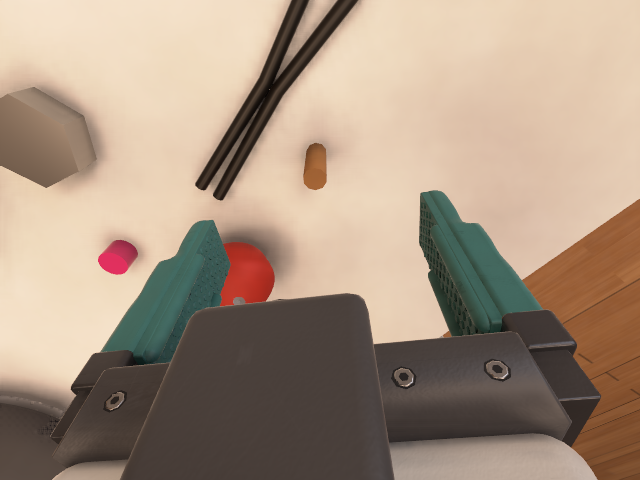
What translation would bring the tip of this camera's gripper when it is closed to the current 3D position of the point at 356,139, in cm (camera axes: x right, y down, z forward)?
(2.9, -7.3, 9.5)

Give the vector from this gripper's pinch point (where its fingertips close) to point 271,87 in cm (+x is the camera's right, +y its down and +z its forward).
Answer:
(-3.3, -10.1, 6.9)

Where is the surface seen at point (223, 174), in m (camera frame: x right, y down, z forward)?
(-0.078, -0.053, 0.265)

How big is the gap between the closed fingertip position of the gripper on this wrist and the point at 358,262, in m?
0.171

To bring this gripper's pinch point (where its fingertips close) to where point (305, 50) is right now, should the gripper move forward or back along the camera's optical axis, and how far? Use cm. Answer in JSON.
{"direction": "forward", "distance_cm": 5.3}

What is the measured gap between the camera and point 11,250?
1.045ft

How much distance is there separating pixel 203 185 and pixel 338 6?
0.159m

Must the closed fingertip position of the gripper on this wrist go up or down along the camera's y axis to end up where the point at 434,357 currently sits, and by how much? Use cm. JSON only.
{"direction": "down", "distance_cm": 2.8}

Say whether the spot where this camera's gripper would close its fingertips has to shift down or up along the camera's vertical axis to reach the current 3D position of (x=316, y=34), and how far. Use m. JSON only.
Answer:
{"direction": "up", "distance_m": 0.125}

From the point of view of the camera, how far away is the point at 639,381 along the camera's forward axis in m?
1.762

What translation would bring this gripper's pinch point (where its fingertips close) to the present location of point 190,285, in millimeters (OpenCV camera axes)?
(-46, 21, -39)

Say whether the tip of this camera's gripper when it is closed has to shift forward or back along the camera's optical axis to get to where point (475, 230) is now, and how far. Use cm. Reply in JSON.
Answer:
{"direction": "back", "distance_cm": 4.2}

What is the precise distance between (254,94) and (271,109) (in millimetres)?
15

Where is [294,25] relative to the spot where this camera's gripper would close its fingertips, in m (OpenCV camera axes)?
(-0.015, -0.129, 0.046)

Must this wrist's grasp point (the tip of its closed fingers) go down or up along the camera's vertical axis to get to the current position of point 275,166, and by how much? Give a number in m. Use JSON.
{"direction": "up", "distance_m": 0.055}

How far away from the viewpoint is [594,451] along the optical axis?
2.230m

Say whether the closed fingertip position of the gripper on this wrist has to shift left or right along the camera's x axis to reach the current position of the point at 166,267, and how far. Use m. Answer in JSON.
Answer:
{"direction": "left", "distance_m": 0.058}

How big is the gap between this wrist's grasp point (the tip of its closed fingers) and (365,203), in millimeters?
136

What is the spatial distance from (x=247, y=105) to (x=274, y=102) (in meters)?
0.019

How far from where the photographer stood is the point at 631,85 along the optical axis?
0.754 ft
